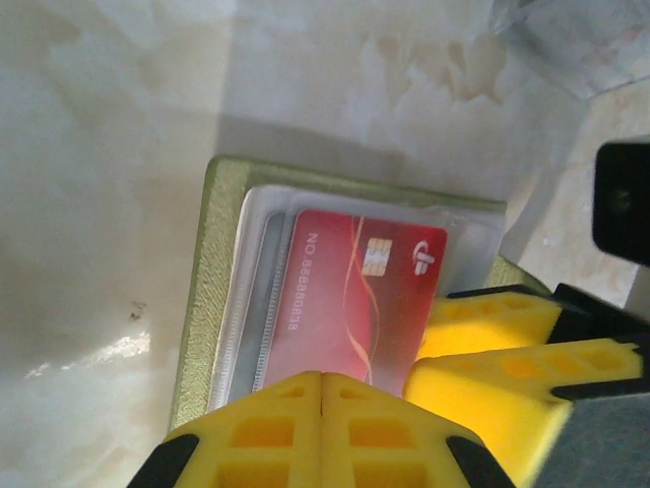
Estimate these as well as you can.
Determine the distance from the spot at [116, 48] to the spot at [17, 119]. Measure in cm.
2.5 cm.
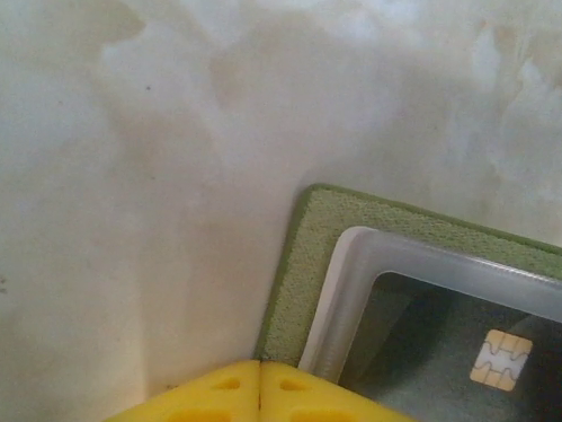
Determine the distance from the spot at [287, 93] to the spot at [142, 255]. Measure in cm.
3.8 cm.
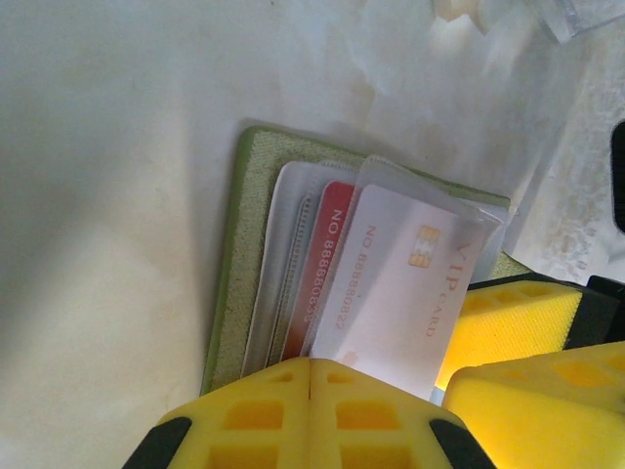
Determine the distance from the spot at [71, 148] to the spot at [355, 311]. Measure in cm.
7.0 cm.
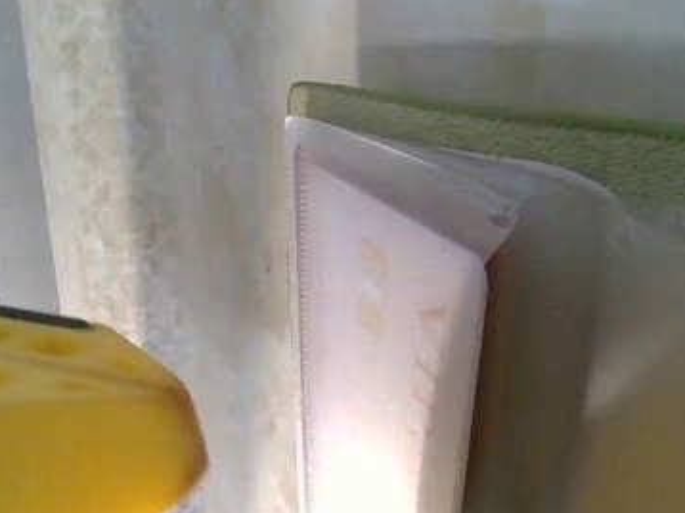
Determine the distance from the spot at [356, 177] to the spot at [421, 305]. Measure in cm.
2.5 cm.
